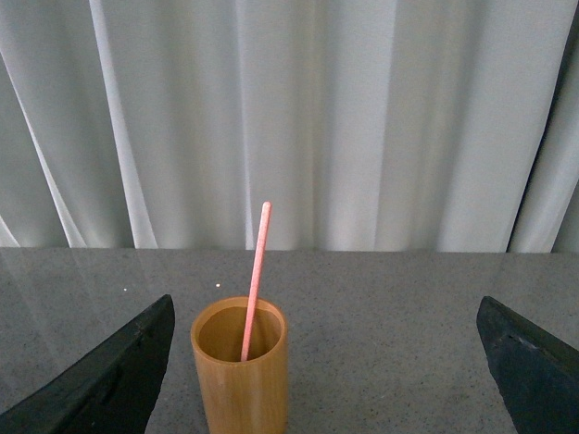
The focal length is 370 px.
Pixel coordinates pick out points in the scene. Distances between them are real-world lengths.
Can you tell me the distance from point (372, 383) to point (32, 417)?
1.324ft

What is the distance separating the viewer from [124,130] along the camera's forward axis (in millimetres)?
530

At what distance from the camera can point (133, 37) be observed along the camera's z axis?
474 mm

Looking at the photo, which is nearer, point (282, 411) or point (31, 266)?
point (282, 411)

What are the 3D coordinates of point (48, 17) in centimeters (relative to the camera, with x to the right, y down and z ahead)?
(-31.7, -26.3, 48.5)

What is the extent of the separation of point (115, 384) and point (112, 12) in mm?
508

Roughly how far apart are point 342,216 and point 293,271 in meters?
0.12

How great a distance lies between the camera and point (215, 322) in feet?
1.08

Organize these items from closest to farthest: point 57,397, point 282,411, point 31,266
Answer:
point 57,397, point 282,411, point 31,266

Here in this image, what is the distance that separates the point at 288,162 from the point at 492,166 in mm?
313

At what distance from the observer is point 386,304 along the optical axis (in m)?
0.52

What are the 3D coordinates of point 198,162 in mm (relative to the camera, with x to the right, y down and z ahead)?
(-149, -89, 605)

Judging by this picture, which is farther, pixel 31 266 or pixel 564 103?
pixel 31 266

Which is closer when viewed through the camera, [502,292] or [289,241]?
[502,292]

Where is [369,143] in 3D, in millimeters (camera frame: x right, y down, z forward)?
(116, -106, 538)

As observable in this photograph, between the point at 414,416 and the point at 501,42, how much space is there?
1.545 ft

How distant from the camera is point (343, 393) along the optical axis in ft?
1.30

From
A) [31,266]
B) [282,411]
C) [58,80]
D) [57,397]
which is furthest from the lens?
[31,266]

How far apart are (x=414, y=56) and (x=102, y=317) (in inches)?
21.65

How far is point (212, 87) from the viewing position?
1.796ft

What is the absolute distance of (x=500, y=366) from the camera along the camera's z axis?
89 mm

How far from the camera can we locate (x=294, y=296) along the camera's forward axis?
0.54 m

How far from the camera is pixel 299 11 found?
472 mm
